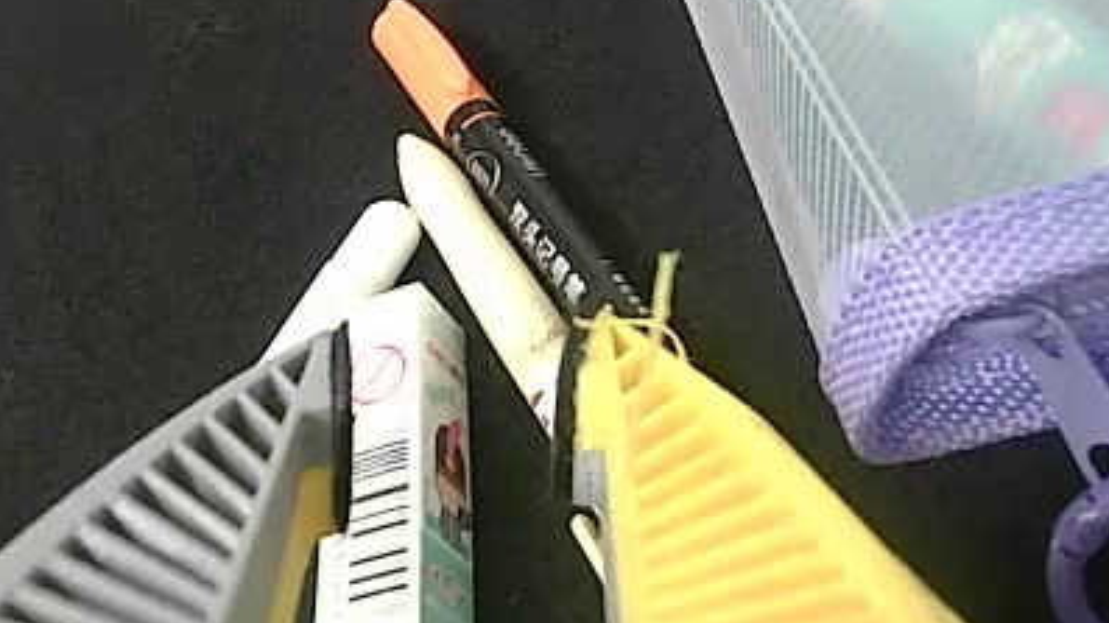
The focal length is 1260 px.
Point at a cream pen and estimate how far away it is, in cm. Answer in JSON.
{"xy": [470, 250], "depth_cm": 20.7}
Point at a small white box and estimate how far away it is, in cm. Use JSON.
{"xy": [392, 551], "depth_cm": 16.9}
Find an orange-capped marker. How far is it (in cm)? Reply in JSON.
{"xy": [507, 177], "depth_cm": 20.9}
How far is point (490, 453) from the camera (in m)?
0.190
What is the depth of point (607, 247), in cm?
20.8
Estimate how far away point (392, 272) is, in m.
0.212
